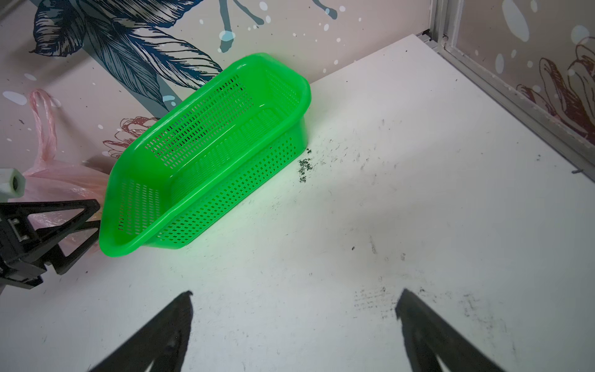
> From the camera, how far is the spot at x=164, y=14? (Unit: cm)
Around 37.5 cm
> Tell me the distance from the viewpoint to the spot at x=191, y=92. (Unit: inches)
Around 19.0 in
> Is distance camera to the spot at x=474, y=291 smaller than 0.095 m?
No
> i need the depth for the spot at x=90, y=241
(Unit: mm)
Around 315 mm
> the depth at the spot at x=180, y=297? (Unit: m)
Around 0.086 m
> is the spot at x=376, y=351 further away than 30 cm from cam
No
